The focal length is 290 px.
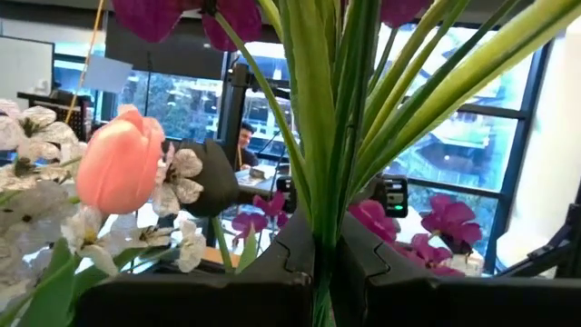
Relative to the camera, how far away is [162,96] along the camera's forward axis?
334.1 centimetres

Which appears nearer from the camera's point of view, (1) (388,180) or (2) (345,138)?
(2) (345,138)

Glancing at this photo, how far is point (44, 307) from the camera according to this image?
13.5 centimetres

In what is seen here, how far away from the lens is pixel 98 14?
3.178 m

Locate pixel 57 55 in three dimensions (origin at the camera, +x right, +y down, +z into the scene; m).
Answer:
(-2.690, -1.264, 3.323)

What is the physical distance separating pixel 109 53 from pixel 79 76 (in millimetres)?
424

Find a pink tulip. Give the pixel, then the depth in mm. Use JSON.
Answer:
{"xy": [119, 163], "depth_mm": 126}

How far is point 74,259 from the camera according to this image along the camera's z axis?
0.135 m

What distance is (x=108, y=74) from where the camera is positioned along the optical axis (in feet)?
10.051

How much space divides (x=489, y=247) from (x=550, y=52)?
1.953 m

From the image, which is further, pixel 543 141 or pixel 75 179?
pixel 543 141

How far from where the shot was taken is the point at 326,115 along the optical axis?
0.081m

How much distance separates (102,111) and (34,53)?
914 mm

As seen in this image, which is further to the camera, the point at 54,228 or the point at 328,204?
the point at 54,228

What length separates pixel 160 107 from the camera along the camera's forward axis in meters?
3.347

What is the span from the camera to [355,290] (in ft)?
0.213

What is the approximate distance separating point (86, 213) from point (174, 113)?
3.495 meters

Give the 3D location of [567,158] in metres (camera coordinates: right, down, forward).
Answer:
(2.268, -0.067, 2.403)
